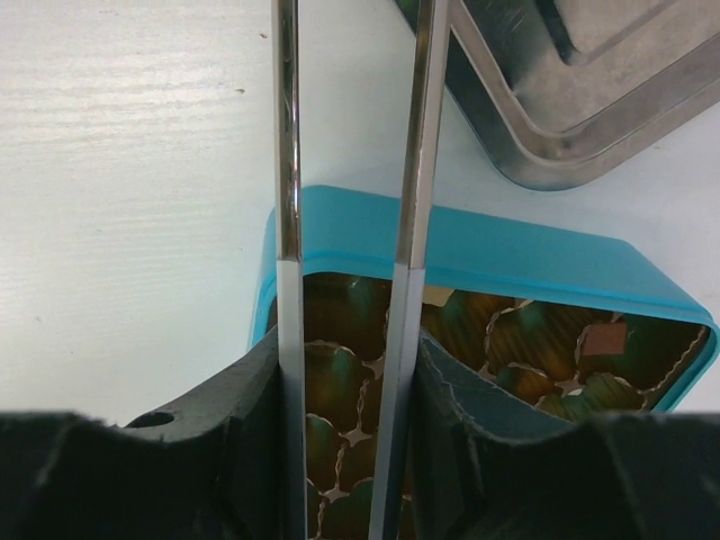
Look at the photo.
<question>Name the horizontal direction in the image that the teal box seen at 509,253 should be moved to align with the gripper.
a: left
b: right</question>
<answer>a</answer>
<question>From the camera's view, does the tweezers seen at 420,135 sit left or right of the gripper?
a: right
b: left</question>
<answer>a</answer>
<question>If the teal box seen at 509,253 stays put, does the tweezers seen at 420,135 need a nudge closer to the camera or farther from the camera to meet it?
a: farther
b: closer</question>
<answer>a</answer>
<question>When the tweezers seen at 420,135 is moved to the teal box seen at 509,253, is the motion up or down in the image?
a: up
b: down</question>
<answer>b</answer>
